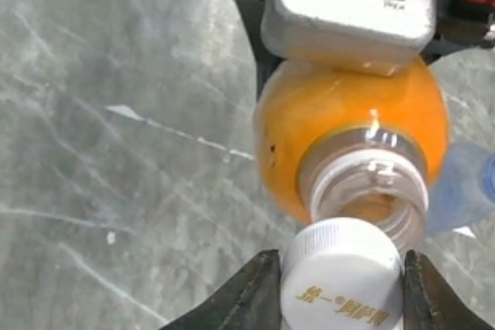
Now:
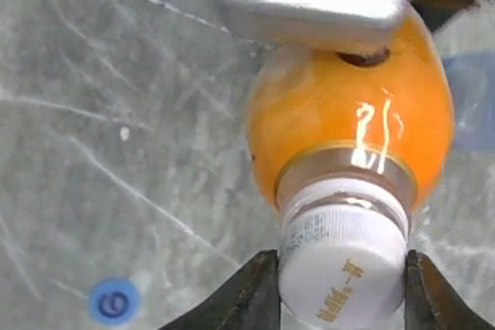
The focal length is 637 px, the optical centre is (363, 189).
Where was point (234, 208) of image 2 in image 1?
hidden
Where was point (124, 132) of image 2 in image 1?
[111, 237]
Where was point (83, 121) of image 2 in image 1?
[72, 228]
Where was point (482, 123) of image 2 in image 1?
[435, 204]
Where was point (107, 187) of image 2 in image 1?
[94, 289]
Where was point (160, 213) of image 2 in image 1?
[144, 311]
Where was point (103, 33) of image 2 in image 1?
[92, 147]
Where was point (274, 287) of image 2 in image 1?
on the gripper
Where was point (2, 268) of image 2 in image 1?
out of view
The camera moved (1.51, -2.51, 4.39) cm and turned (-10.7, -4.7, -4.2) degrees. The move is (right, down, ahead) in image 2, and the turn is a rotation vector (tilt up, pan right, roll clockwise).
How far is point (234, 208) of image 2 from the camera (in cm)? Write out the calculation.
Match in image 1: hidden, so can't triangulate
Estimated depth ≈ 43.9 cm
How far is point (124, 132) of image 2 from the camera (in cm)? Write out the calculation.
Match in image 1: (111, 237)
Lens distortion: small
Corrected for the turn = (111, 237) rotated by (10.7, 4.7, 4.2) degrees = (170, 102)
Disparity in x = 170 − 124 = 46 px
Pixels from centre = 170 − 363 = -193 px
Depth = (focal length × move right − pixels from centre × move ahead) ÷ disparity = (637 × 1.51 − (-193) × 4.39) ÷ 46 = (961.87 − (-847.27)) ÷ 46 = 1809.14 ÷ 46 = 39.3 cm
